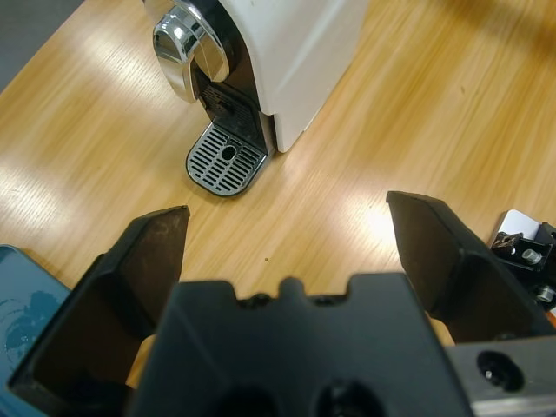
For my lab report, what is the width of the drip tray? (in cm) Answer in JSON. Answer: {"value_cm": 8.4}
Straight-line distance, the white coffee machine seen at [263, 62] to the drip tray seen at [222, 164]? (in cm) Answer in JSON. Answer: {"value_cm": 15.5}
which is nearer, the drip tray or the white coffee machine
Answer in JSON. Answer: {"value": "white coffee machine"}
